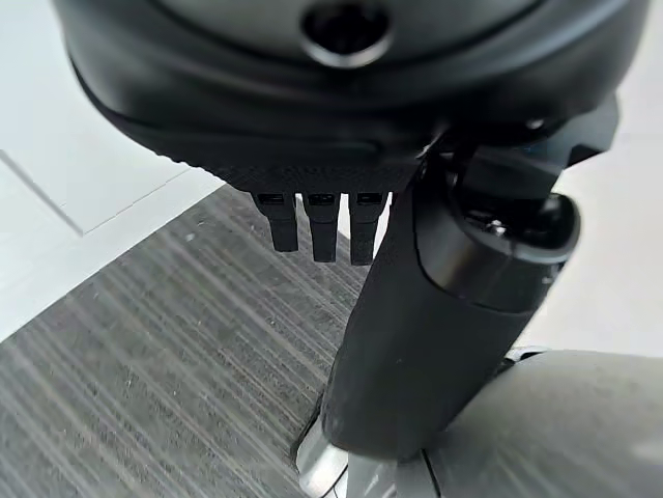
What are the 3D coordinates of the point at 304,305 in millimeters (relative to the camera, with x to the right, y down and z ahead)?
(-79, 86, 583)

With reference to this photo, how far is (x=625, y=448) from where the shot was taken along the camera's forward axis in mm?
63

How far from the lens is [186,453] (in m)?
0.486

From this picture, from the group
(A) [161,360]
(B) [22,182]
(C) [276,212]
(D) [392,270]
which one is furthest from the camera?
(A) [161,360]

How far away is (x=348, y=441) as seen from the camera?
0.316 ft

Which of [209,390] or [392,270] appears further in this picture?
[209,390]

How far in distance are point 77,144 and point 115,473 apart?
0.473 meters

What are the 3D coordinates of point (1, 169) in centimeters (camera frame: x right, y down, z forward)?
(-39.7, -10.3, 35.5)

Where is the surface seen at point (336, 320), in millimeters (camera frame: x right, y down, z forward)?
(-19, 112, 578)

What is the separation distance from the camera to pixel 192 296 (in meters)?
0.572

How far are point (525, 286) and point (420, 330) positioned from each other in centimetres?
2.1

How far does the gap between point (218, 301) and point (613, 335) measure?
2.007ft

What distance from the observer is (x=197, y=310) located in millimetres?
564

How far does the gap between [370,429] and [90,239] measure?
1.983 ft

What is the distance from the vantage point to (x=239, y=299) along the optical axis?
1.895 ft

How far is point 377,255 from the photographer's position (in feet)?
0.244

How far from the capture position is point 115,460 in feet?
1.555

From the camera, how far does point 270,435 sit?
505 mm

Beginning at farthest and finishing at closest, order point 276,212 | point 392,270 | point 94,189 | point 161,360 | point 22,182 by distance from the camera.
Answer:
point 161,360
point 94,189
point 22,182
point 276,212
point 392,270

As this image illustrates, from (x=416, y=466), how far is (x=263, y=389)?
495mm

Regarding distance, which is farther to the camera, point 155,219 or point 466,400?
point 155,219

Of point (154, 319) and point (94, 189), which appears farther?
point (154, 319)

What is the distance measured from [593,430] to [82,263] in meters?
0.682
